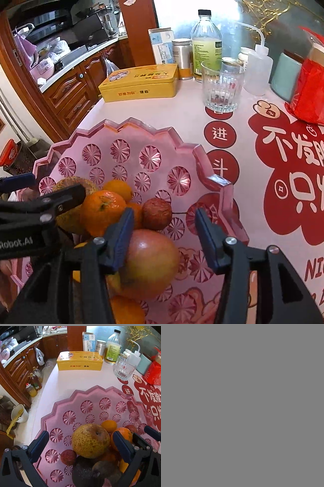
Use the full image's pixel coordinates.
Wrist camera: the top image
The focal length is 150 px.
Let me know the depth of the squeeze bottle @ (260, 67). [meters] Roughly 0.242 meters.
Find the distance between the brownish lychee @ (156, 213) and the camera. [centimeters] Roughly 13.2 centimeters.
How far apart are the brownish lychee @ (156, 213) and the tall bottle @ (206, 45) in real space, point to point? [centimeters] About 34.2 centimeters, straight-line.
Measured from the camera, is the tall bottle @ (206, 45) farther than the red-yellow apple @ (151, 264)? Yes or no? yes
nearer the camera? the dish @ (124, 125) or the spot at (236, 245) I'd say the spot at (236, 245).
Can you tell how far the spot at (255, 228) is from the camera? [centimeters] The spot at (255, 228) sits about 14.7 centimeters away.
